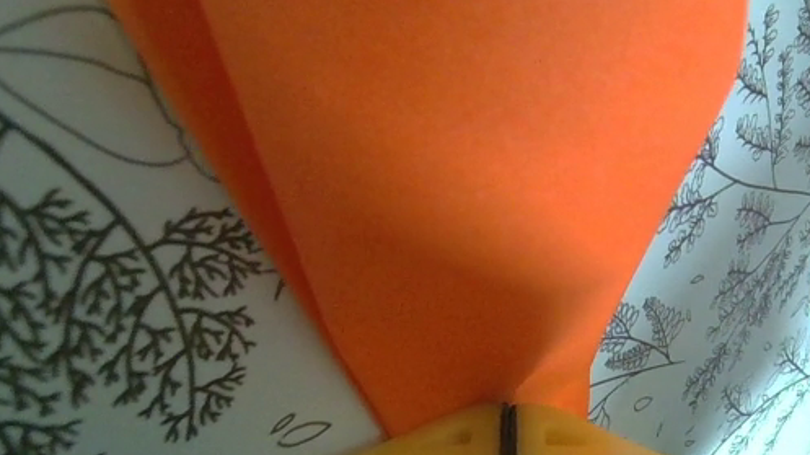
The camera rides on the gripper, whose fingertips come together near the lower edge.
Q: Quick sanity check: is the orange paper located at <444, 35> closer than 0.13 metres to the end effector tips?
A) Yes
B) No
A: A
